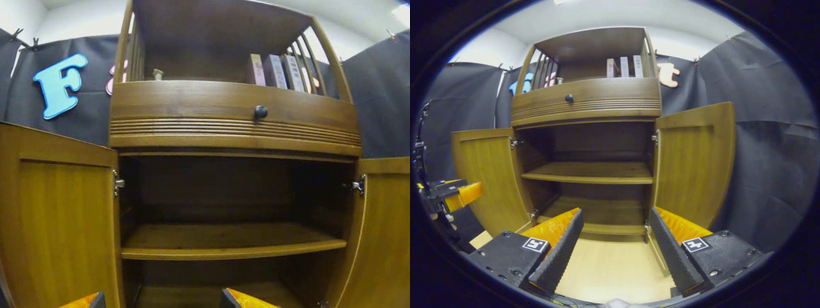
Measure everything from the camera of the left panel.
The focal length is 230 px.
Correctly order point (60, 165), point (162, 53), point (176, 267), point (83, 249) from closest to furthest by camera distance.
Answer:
point (60, 165), point (83, 249), point (176, 267), point (162, 53)

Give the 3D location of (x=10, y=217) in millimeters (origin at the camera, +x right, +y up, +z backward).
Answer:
(-155, -50, -125)

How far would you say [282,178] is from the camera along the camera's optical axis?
2.770 feet

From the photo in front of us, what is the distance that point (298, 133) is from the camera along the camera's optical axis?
0.435 meters

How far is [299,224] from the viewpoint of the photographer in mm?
661

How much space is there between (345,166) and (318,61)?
100.7cm

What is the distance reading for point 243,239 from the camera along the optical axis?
1.634ft

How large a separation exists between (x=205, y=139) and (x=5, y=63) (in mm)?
997

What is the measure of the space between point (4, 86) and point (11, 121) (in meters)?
0.195

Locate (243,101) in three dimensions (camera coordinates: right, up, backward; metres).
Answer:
(0.076, 0.118, -0.431)

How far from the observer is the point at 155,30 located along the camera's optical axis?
69.2cm

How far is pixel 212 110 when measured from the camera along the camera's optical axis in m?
0.419

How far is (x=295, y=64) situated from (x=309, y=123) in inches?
15.71

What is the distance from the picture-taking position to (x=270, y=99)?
0.440 meters

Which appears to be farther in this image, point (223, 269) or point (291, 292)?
point (223, 269)

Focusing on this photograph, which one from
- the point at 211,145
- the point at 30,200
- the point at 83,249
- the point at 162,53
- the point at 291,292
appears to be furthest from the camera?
the point at 162,53

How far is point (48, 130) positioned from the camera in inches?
30.32

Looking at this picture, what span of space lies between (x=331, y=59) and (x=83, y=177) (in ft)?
2.219

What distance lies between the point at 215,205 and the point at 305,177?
0.339 m

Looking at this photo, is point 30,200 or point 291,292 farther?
point 291,292

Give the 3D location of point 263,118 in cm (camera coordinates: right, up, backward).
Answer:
(11.3, 8.1, -42.8)

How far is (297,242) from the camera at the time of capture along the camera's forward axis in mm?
461

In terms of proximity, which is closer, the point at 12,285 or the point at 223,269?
the point at 12,285
